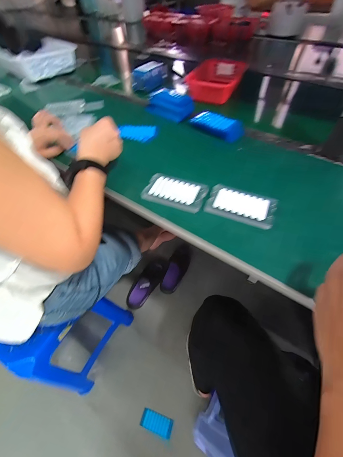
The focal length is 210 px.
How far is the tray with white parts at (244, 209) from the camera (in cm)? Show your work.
Opposite edges: (208, 198), (274, 216)
Actual size ≈ 13.3 cm
Size in pixels = sqrt((274 - 208)^2 + (216 - 198)^2) = 68 px
Depth = focal length * actual size / size in pixels = 210 * 13.3 / 68 = 41.1 cm
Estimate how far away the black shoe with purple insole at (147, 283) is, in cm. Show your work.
Opposite edges: (165, 259), (127, 307)
Actual size ≈ 31.6 cm
Size in pixels = sqrt((165 - 127)^2 + (307 - 259)^2) = 61 px
Depth = focal length * actual size / size in pixels = 210 * 31.6 / 61 = 108.8 cm
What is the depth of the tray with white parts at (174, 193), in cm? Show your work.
Opposite edges: (143, 188), (202, 204)
Actual size ≈ 12.8 cm
Size in pixels = sqrt((202 - 143)^2 + (204 - 188)^2) = 61 px
Depth = focal length * actual size / size in pixels = 210 * 12.8 / 61 = 44.1 cm
